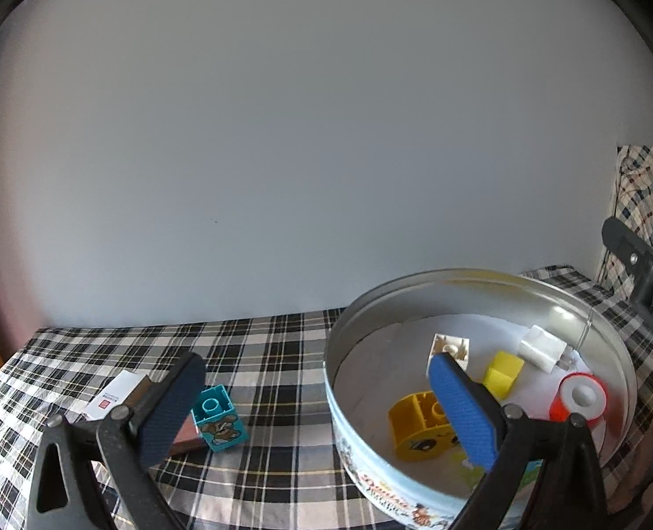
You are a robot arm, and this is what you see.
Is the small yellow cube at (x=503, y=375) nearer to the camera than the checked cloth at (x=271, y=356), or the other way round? the small yellow cube
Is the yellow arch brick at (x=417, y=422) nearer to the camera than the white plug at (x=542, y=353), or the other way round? the yellow arch brick
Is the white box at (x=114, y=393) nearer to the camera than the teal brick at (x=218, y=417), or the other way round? the teal brick
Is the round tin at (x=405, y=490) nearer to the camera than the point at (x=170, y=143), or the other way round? the round tin at (x=405, y=490)
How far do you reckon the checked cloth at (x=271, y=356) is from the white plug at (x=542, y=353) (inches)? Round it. 11 inches
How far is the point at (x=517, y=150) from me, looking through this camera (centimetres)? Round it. 32 centimetres
